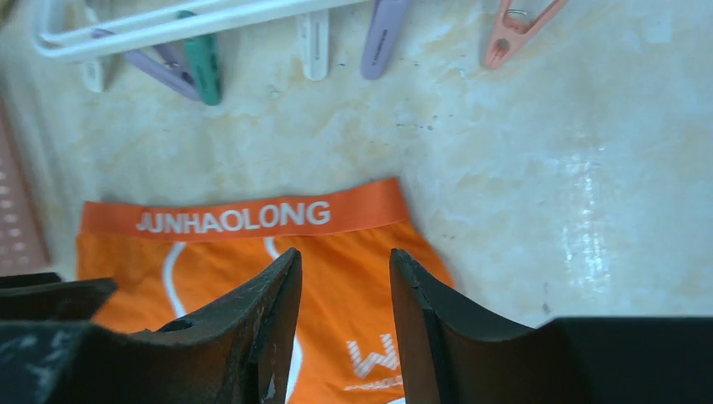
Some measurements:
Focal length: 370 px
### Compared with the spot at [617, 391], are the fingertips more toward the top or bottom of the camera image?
Top.

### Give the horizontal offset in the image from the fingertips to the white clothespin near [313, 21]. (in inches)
Left by 0.9 inches.

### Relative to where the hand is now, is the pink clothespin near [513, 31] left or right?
Right.

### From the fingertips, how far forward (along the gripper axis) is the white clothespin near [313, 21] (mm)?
158 millimetres.

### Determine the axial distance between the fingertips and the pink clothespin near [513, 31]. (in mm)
120 millimetres.

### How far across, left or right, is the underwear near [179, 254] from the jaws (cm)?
Left by 14.9 centimetres.

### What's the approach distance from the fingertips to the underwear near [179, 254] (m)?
0.089 metres.

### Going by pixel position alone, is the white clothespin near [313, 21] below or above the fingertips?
Above.

